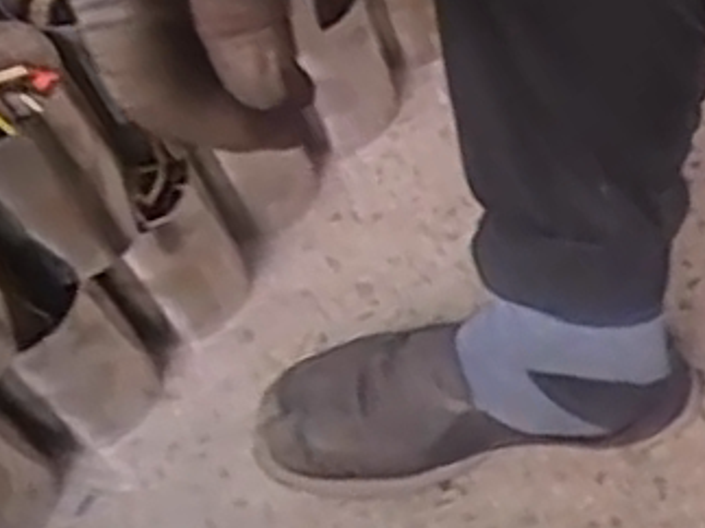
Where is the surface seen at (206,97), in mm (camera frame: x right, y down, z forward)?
(-45, -54, 412)

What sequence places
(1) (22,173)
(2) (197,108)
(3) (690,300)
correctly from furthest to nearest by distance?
1. (3) (690,300)
2. (1) (22,173)
3. (2) (197,108)

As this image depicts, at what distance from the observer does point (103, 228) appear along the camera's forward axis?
0.773 metres

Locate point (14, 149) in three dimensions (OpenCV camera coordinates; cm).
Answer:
(-17.1, -6.1, 68.9)

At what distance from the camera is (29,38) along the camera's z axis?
2.459 feet

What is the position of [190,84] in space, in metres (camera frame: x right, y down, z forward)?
(-0.050, -0.058, 0.410)

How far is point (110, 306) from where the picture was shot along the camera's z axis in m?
0.824

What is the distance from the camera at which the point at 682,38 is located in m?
0.568

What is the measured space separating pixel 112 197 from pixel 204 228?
9.0 cm

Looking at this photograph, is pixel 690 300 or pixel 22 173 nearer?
pixel 22 173

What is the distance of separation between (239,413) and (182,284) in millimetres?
95

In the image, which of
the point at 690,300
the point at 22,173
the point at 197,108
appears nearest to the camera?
the point at 197,108

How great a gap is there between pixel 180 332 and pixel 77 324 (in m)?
0.117

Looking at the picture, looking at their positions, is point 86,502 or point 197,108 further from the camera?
point 86,502

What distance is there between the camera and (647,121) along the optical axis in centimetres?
59.0

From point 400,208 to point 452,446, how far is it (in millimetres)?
225

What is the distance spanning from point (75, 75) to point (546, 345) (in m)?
0.314

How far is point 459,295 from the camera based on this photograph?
86.9 centimetres

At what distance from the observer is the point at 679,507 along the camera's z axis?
749mm

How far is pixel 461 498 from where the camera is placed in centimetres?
79.1

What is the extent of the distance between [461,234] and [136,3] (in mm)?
534

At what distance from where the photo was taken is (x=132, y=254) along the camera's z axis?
0.808 m
